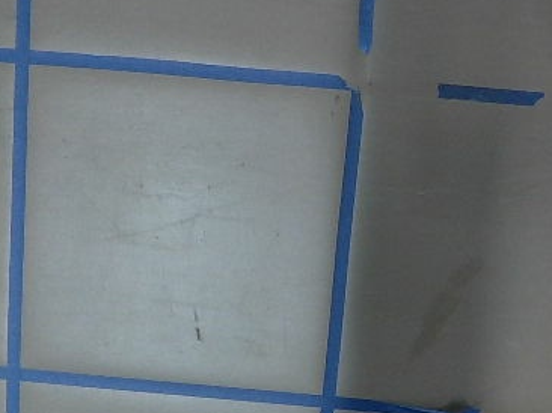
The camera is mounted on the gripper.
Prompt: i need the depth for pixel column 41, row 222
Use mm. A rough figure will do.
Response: In this image, the depth of pixel column 41, row 222 is roughly 521 millimetres.

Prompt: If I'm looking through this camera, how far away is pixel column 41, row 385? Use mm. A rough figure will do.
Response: Pixel column 41, row 385 has a depth from the camera of 542 millimetres.

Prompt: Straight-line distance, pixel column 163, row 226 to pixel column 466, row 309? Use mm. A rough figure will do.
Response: The Euclidean distance from pixel column 163, row 226 to pixel column 466, row 309 measures 231 millimetres.

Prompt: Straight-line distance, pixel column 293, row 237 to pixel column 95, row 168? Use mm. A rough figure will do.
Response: As the crow flies, pixel column 293, row 237 to pixel column 95, row 168 is 152 millimetres.

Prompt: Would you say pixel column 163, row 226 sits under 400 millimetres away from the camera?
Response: No

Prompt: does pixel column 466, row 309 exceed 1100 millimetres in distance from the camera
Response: No

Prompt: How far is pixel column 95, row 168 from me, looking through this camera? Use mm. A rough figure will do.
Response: The camera sees pixel column 95, row 168 at a depth of 512 millimetres.

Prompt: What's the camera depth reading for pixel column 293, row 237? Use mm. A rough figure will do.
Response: The camera is separated from pixel column 293, row 237 by 510 millimetres.

